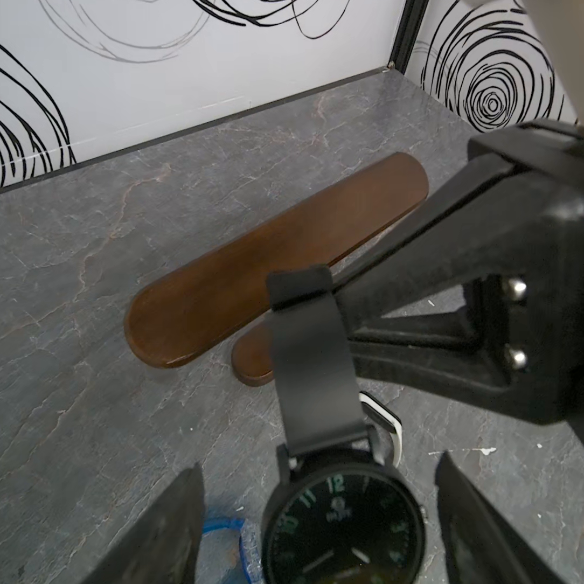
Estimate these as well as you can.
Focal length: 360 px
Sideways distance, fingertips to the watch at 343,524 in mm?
Right: 6 mm
